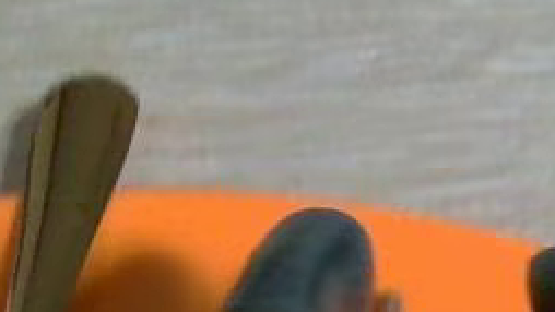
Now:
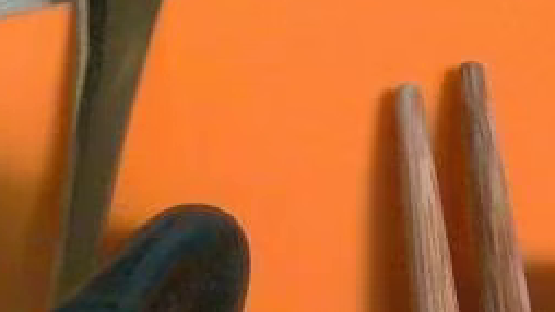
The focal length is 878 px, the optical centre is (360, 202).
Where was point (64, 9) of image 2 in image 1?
[13, 203]
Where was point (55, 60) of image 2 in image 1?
out of view
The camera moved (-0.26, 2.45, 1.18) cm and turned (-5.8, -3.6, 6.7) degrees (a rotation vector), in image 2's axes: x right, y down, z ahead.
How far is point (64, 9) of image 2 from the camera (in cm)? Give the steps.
Same point in image 1: (13, 203)
Lens distortion: small
With the camera's turn undone = (13, 203) rotated by (5.8, 3.6, -6.7) degrees = (72, 152)
Disparity in y = 152 - 9 = 143 px
Pixels from centre = 152 - 202 = -50 px
Depth = (focal length * move down - pixels from centre * move ahead) / disparity = (878 * 2.45 - (-50) * 1.18) / 143 = (2151.1 - (-59)) / 143 = 2210.1 / 143 = 15.5 cm
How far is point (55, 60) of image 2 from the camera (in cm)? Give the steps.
Same point in image 1: out of view, so can't triangulate
Depth ≈ 14.8 cm
